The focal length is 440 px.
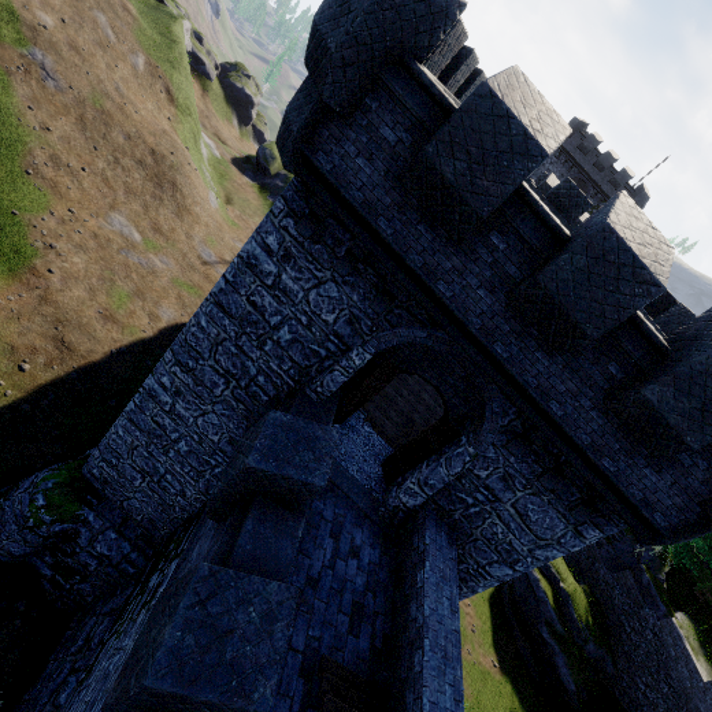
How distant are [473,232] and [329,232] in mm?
2797

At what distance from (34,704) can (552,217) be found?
16640 millimetres

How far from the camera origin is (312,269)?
349 inches

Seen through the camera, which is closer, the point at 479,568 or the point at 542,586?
the point at 479,568

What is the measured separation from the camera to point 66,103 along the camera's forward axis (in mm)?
25931

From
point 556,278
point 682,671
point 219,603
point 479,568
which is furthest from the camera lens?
point 682,671

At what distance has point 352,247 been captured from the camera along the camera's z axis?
8.03 m

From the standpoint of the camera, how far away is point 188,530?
12260 millimetres

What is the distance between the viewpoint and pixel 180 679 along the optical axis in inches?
186

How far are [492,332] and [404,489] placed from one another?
4.54 m

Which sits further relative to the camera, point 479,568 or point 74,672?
point 74,672

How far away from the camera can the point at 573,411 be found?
25.1 feet

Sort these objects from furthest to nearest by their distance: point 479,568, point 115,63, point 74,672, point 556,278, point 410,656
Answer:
point 115,63 → point 74,672 → point 479,568 → point 410,656 → point 556,278

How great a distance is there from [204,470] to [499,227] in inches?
388

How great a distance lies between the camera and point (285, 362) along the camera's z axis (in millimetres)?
9972

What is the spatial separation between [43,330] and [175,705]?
60.0 ft

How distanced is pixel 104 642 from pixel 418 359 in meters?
11.0

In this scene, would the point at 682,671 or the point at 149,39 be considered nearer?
the point at 682,671

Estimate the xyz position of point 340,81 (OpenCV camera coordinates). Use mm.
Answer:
(-211, -4114, 6621)

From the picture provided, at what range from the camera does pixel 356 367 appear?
9.20 meters

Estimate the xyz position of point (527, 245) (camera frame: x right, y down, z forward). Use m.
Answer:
(2.78, -1.78, 6.87)

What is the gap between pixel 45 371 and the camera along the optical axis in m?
18.1

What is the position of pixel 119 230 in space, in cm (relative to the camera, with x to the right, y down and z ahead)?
(-1280, -686, 2504)
